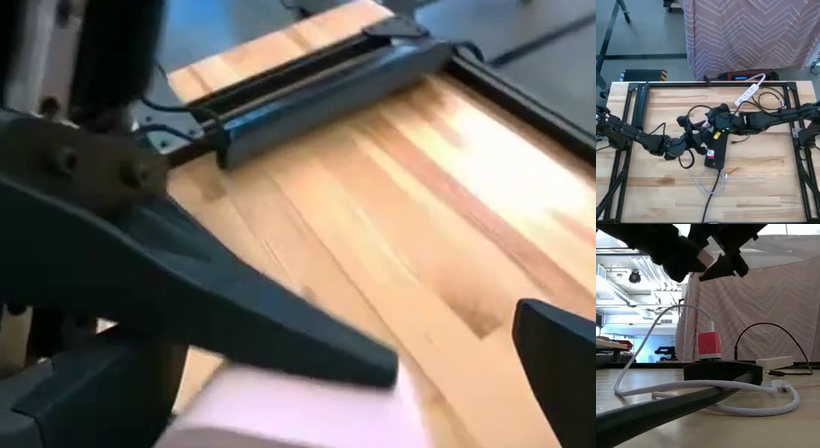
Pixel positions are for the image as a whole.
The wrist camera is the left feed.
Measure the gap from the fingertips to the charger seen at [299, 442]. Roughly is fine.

Roughly 53 millimetres.

